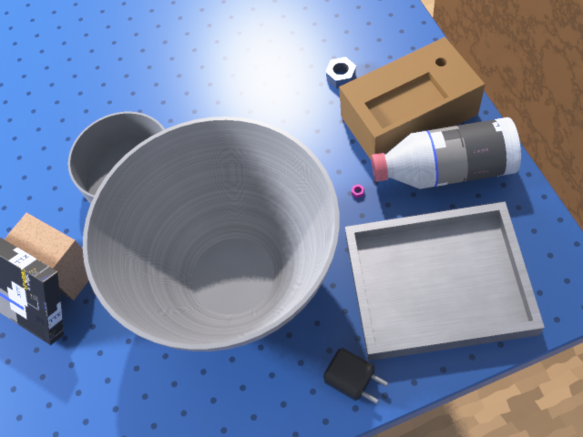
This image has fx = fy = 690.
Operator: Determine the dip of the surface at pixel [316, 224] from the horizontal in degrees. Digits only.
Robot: 62
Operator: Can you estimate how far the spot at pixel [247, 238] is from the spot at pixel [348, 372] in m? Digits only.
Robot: 0.192
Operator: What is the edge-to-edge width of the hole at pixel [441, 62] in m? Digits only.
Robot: 0.013
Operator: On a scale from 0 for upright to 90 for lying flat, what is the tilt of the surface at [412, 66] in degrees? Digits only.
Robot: 90
